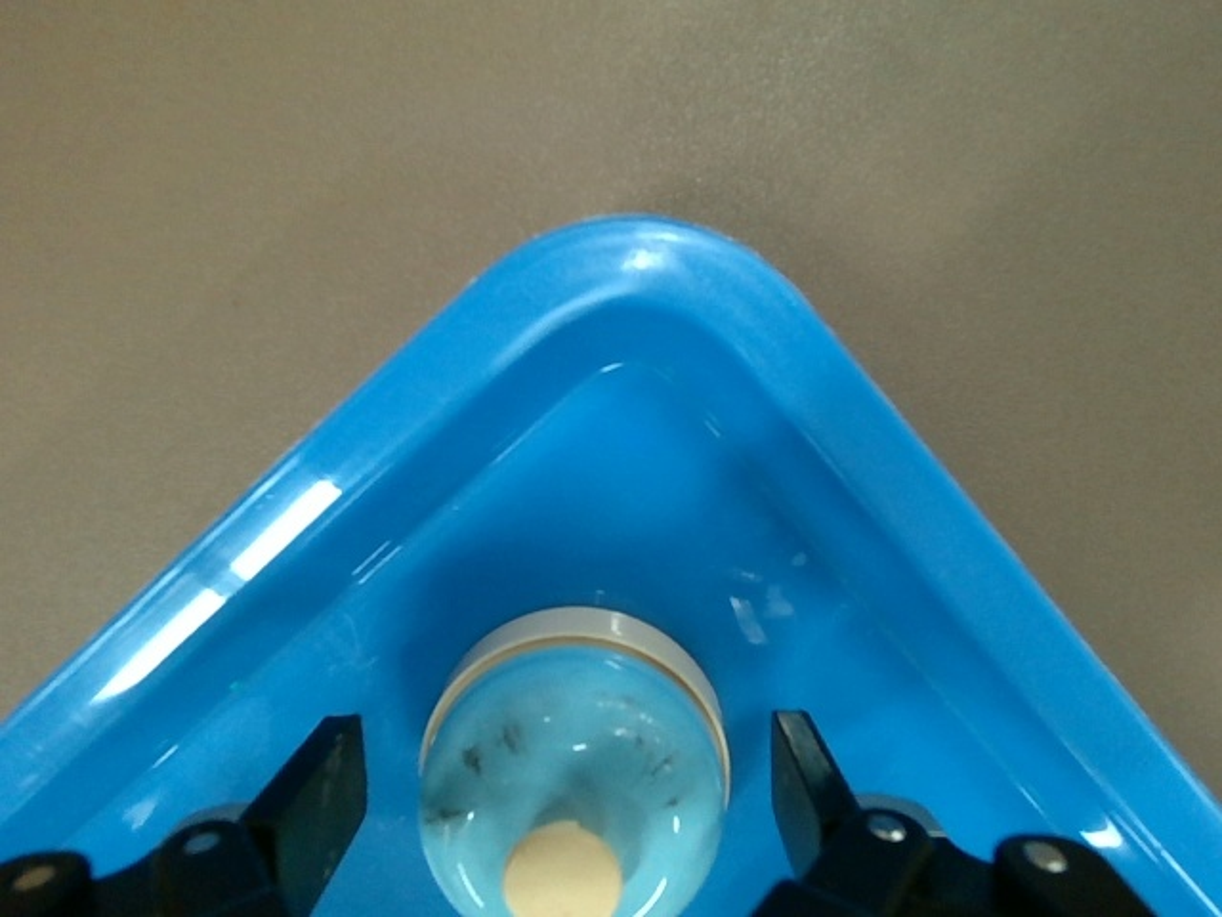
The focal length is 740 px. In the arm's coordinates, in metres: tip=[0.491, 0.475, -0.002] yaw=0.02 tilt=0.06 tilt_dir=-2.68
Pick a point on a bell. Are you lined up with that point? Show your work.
Bell: at (573, 755)
Going straight down, the gripper lands at: (566, 730)
Offset right in the picture ≈ 0.005 m
Offset up in the picture ≈ 0.013 m (as if seen from straight overhead; perspective puts the point's pixel below the landing spot)
Picture right, in the arm's axes = (cos(yaw), sin(yaw)) = (cos(0.02), sin(0.02)) = (1.000, 0.020)
Picture up, in the arm's axes = (-sin(yaw), cos(yaw)) = (-0.020, 1.000)
Move = offset right * picture right + offset up * picture up = 0.005 * (1.000, 0.020) + 0.013 * (-0.020, 1.000) = (0.005, 0.013) m
New position = tip + move = (0.491, 0.475) + (0.005, 0.013) = (0.496, 0.488) m
Length of the move = sqrt(0.005^2 + 0.013^2) = 0.014 m
Lined up (within 0.02 m)? 0.014 < 0.02, so yes
